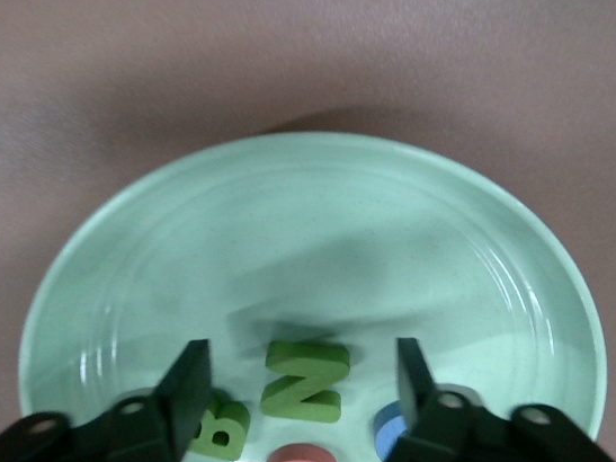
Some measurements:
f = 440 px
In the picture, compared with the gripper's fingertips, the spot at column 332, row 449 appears lower.
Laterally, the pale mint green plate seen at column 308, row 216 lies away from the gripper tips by 3 mm to the right.
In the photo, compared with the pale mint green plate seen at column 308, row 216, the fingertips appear lower.
